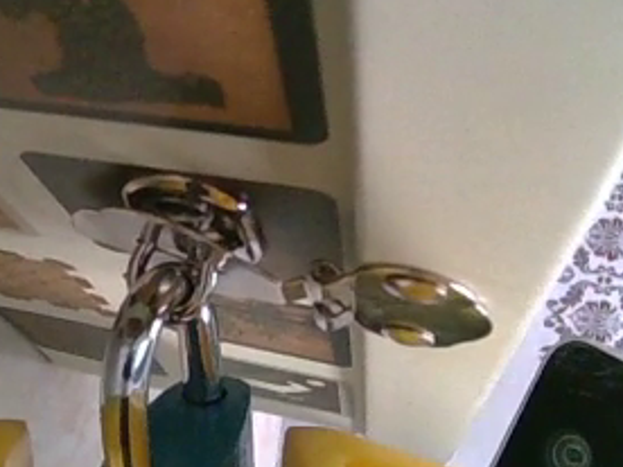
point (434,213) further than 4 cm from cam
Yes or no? yes
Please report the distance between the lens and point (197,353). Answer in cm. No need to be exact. 9 cm
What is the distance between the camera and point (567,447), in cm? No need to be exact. 18 cm
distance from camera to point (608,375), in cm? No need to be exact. 18 cm
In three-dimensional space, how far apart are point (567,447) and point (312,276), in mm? 111 mm
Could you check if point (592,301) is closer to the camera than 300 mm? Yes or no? no
